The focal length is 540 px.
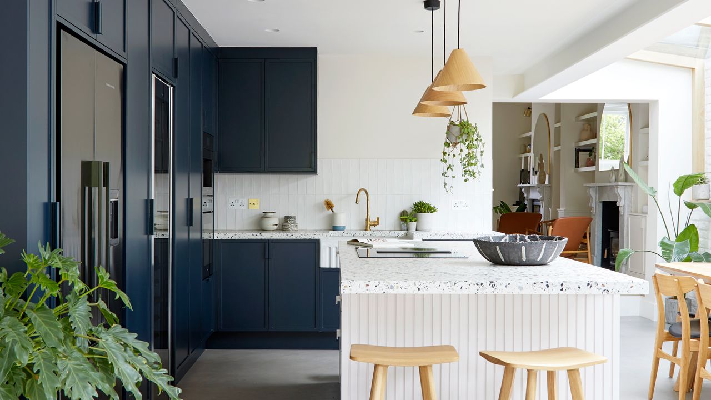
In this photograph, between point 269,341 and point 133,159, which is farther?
point 269,341

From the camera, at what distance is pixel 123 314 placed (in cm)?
255

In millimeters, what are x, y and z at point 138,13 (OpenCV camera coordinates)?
(-1104, -951, 2768)

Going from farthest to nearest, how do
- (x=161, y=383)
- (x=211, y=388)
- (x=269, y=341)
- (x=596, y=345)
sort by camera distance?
(x=269, y=341) > (x=211, y=388) > (x=596, y=345) > (x=161, y=383)

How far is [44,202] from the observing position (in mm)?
1848

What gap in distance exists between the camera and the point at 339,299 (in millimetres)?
2482

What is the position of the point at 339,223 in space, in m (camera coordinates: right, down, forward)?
(-0.14, 0.21, 4.90)

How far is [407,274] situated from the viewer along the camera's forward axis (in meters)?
2.00

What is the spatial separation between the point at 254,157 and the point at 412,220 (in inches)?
58.6

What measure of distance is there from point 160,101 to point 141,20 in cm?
50

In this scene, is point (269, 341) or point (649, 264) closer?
point (269, 341)

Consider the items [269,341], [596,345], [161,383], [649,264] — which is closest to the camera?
[161,383]

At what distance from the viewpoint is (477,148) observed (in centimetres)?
440

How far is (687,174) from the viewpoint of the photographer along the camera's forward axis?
5.37 metres

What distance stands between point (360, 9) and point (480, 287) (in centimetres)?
249

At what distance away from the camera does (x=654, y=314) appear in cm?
549

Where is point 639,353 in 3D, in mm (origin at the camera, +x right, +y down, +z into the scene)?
(2251, 1217, 4309)

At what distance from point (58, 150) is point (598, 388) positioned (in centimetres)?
226

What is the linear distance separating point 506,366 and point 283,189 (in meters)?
3.40

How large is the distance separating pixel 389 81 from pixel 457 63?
272 centimetres

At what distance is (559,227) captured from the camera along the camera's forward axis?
260 inches

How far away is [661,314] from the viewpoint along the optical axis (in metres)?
3.39

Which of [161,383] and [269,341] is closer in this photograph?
[161,383]
